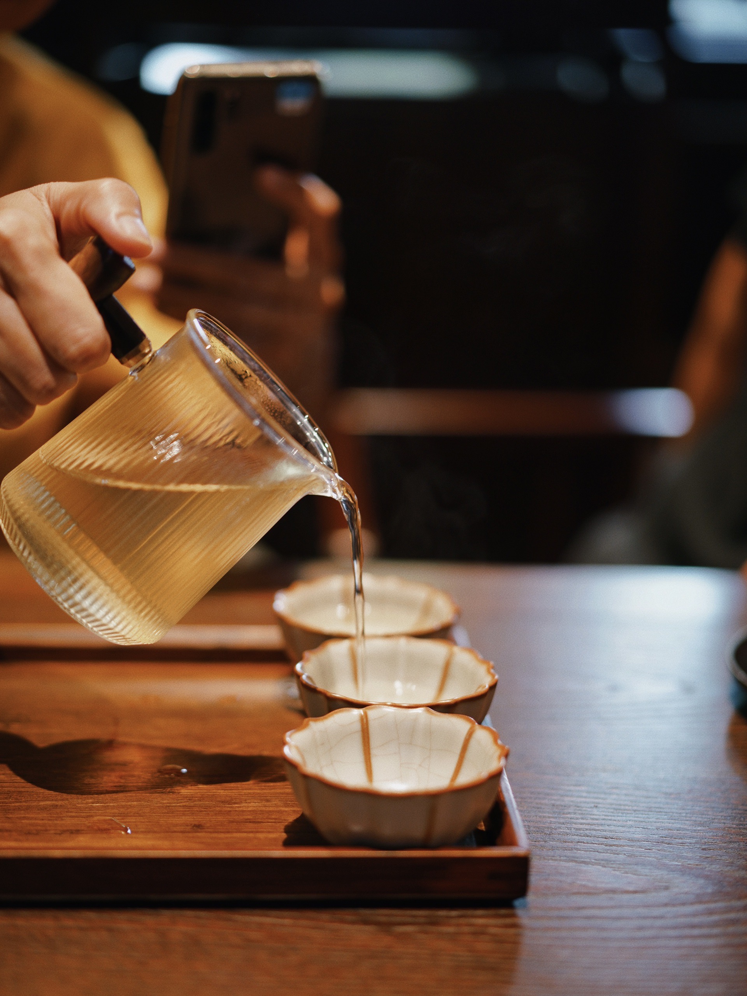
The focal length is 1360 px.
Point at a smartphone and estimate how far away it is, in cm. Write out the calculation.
Pixel: (234, 148)
Edge pixels: (202, 244), (268, 63)
Apparent size = √((268 − 202)² + (244 − 63)²) = 193 px
Real size ≈ 10.0 cm
Distance from the camera = focal length × real size ÷ apparent size = 1360 × 10.0 ÷ 193 = 70.5 cm
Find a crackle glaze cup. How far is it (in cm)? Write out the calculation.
Pixel: (395, 775)
Edge pixels: (287, 771), (498, 779)
Apparent size = √((498 − 287)² + (779 − 771)²) = 211 px
Real size ≈ 6.9 cm
Distance from the camera = focal length × real size ÷ apparent size = 1360 × 6.9 ÷ 211 = 44.5 cm
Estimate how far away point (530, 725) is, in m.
0.531
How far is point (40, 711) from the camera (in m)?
0.526
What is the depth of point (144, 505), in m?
0.445
